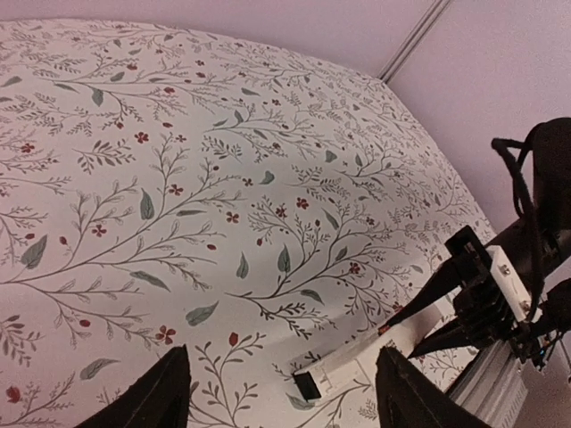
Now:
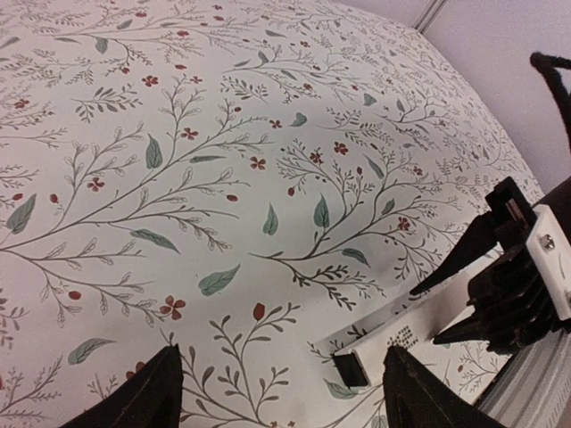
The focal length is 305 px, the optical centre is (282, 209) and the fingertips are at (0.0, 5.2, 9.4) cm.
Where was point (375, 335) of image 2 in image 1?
[328, 359]
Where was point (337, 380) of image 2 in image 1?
[297, 394]
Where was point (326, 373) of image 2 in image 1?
[288, 389]
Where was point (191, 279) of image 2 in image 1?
[180, 312]
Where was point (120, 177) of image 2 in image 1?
[120, 226]
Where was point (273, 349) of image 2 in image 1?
[245, 368]
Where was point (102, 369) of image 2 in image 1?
[109, 383]
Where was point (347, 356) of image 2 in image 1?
[305, 375]
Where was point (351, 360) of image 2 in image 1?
[308, 378]
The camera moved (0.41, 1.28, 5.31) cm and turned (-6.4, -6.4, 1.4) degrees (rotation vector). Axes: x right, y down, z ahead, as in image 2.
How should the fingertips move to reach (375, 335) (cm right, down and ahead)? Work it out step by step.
In image 1: (328, 359)
Lens distortion: too large to triangulate
Estimated depth ~ 17.7 cm
Right of the camera ~ 5.9 cm
Down from the camera ~ 8.0 cm
Offset = (right, down, depth) - fingertips = (5.9, 8.0, 17.7) - (0.0, 5.2, 9.4) = (5.9, 2.8, 8.3) cm
Between the fingers? no
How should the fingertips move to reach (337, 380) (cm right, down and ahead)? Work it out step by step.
In image 1: (297, 394)
Lens distortion: too large to triangulate
Estimated depth ~ 17.9 cm
Right of the camera ~ 3.6 cm
Down from the camera ~ 11.3 cm
Offset = (right, down, depth) - fingertips = (3.6, 11.3, 17.9) - (0.0, 5.2, 9.4) = (3.6, 6.1, 8.5) cm
Between the fingers? no
